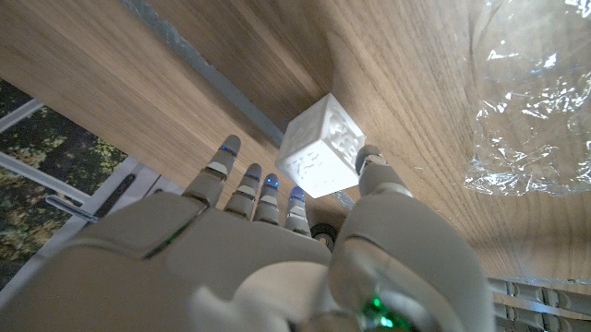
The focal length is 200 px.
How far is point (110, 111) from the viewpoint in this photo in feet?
0.86

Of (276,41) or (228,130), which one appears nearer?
(276,41)

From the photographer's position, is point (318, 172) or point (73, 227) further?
point (73, 227)

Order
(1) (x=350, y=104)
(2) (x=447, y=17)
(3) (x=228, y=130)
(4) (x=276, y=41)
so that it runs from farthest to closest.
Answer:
1. (3) (x=228, y=130)
2. (1) (x=350, y=104)
3. (4) (x=276, y=41)
4. (2) (x=447, y=17)

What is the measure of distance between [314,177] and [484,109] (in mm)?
135

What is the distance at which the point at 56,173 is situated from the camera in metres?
0.28

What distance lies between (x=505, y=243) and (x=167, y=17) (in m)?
0.45

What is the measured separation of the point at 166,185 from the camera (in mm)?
370

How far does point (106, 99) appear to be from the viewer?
247 millimetres

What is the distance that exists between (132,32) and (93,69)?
8.7cm

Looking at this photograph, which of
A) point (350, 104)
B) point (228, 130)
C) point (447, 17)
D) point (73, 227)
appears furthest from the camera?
point (73, 227)

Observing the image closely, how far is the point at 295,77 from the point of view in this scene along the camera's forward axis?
16.9 cm

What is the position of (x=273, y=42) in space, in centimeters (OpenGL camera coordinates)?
(-1.9, 9.0, -15.3)

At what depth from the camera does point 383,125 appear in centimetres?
18.4

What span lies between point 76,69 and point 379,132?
12.79 inches

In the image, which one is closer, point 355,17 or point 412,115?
point 355,17

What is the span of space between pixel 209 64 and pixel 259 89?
0.05 m

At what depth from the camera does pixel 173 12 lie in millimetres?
154

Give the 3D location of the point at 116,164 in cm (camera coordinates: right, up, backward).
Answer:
(-29.4, 1.3, -33.0)

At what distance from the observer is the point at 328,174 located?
0.16 meters

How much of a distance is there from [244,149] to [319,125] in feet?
0.45

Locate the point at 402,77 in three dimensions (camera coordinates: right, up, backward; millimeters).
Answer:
(75, 65, -150)

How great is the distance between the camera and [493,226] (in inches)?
10.08
